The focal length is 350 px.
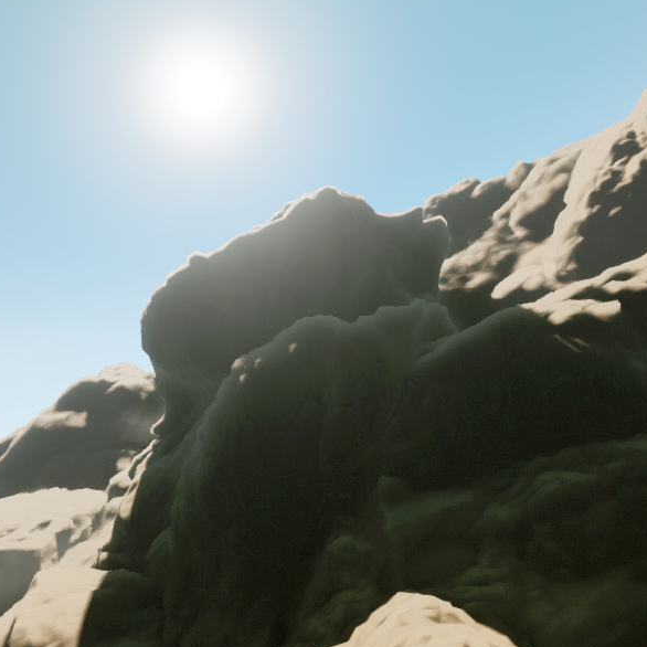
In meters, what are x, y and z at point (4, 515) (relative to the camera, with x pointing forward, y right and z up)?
(67.59, -61.37, -36.86)

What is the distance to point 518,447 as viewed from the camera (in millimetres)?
22048

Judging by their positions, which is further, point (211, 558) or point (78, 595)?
point (78, 595)

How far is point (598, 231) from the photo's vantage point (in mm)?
64386

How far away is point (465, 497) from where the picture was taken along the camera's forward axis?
19.7 m

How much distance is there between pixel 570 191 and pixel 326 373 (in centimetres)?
7477

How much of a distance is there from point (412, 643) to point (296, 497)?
15.2m

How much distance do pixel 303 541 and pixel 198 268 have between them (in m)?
36.4

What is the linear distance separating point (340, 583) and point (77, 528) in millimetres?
74381

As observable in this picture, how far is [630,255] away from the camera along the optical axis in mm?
62393

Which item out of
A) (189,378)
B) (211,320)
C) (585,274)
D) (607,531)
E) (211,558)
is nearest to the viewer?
(607,531)

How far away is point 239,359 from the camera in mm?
27080

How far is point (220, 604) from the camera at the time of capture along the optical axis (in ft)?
78.6

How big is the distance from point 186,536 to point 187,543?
3.47 ft

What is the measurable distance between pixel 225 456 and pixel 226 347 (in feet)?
75.6

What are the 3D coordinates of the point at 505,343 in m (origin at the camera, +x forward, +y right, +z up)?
(25.34, 12.98, -1.47)

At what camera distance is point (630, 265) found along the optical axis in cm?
2732

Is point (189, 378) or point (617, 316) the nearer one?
point (617, 316)

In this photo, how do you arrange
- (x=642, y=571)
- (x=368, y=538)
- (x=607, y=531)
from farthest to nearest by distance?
(x=368, y=538), (x=607, y=531), (x=642, y=571)

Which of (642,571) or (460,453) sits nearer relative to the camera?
(642,571)

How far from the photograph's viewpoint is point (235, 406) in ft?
81.9

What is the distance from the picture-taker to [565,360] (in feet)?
72.3

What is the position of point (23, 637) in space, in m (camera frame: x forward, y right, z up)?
(24.68, -21.13, -22.11)
